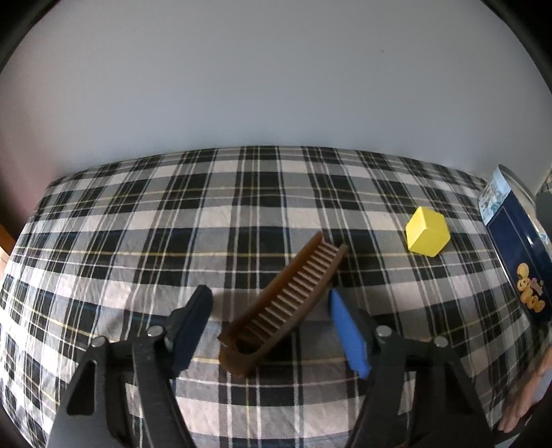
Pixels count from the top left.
Prompt: what's the gap in depth from the brown wooden comb at pixel (286, 303) to the plain white wall at pixel (276, 86)
I need it in millimetres.
Response: 73 mm

Prompt: So how far away from us is the plaid cloth at pixel (137, 224) in this picture, in millimetres?
Response: 154 mm

Prompt: Compute the depth of the yellow cube at pixel (427, 236) in camera coordinates. I need it in millimetres.
Response: 126 mm

Prompt: Estimate the distance between the camera and the point at (274, 166). I need it in millimetres.
Response: 203 mm

Prompt: What distance is the point at (139, 208) from the camera at, in millimetres?
Response: 166 mm

Prompt: quick check: the point at (155, 180) or the point at (185, 337) closer to cam?
Response: The point at (185, 337)

Prompt: Depth reading at the point at (333, 100), in millimetres?
Response: 189 mm

Prompt: Tell me how far into the scene the point at (333, 170) sits, measured from the camera. I need it in millimetres.
Response: 203 mm

